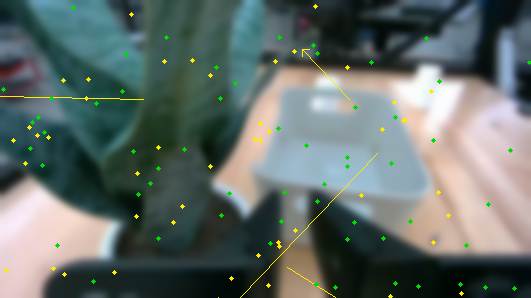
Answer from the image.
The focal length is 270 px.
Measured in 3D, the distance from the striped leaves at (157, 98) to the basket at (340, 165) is 295 millimeters.
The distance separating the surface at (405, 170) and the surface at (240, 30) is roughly 188 millimeters.
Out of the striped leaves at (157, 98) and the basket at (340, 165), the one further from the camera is the basket.
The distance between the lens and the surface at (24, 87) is 2271 millimeters.
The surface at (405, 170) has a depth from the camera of 241 millimeters.
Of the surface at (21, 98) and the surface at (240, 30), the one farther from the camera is the surface at (21, 98).
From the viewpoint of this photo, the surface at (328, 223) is 79 millimeters away.
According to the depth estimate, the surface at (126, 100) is 103 millimeters from the camera.
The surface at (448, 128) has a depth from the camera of 416 millimeters.
